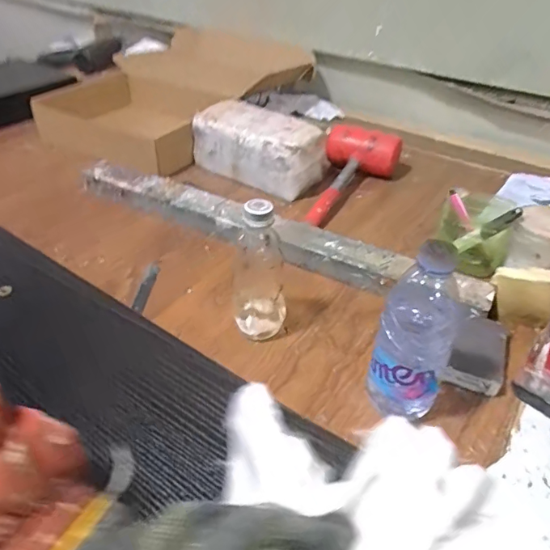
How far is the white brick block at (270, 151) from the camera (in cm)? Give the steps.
Opposite edges: (192, 120), (325, 172)
True span: about 25.3 cm
Span in the image = sqrt((325 - 192)^2 + (172 - 120)^2) = 143 px
Focal length: about 490 px
Distance from the camera = focal length * true span / span in the image = 490 * 25.3 / 143 = 86.7 cm
